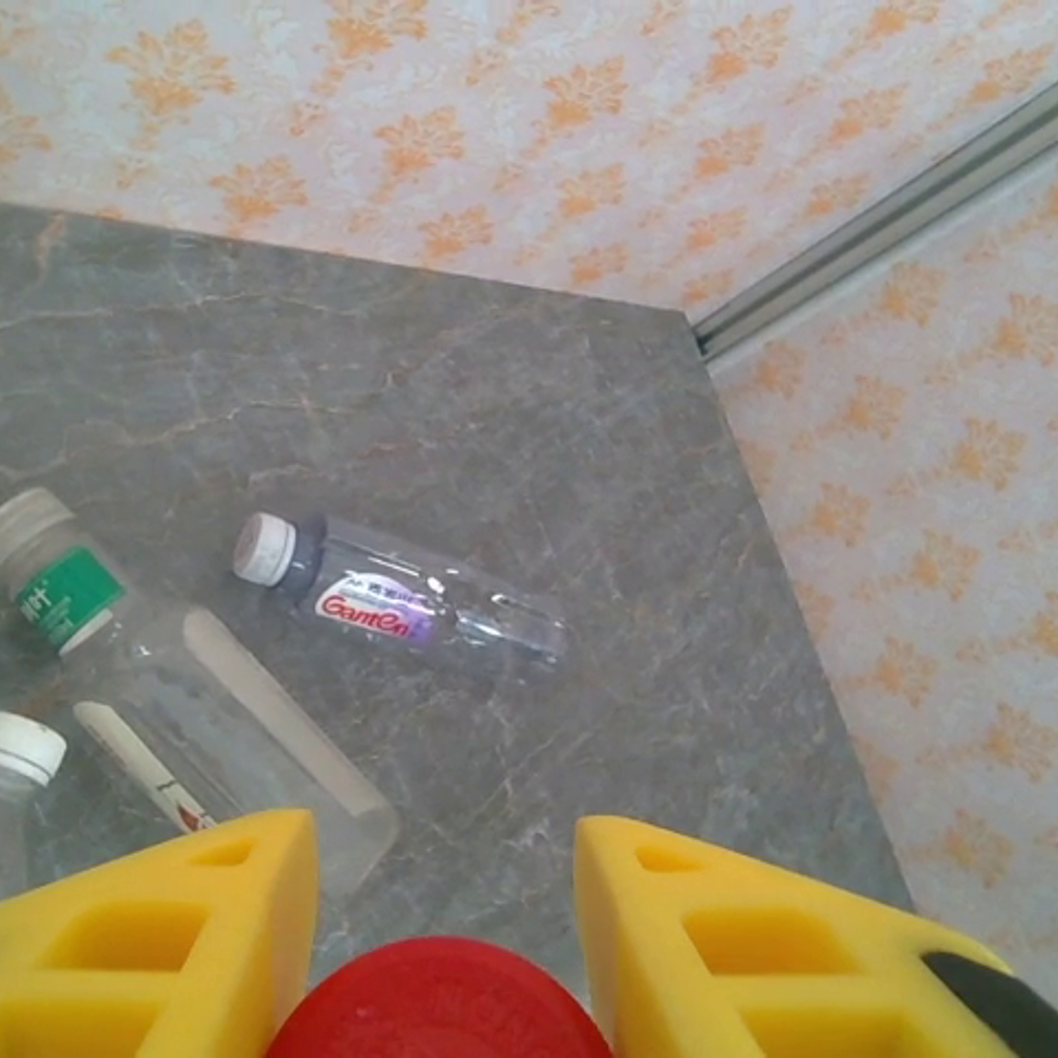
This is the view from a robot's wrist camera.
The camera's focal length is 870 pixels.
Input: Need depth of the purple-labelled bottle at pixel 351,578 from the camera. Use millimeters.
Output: roughly 404 mm
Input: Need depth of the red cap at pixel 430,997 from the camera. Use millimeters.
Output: roughly 71 mm
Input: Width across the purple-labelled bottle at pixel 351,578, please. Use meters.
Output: roughly 0.050 m
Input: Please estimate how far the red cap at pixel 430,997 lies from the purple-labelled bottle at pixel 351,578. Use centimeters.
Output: roughly 33.5 cm
